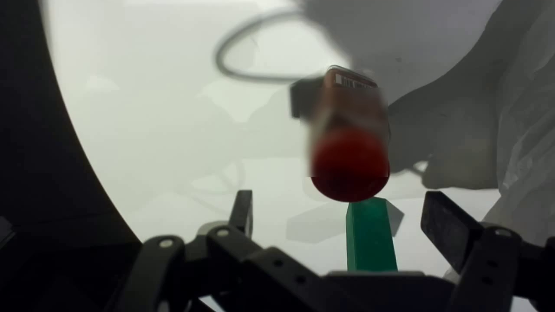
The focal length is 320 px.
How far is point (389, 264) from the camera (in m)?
0.26
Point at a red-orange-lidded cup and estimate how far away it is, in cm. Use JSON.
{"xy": [349, 124], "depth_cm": 18.2}
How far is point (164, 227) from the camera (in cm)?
41.2
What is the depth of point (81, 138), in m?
0.34
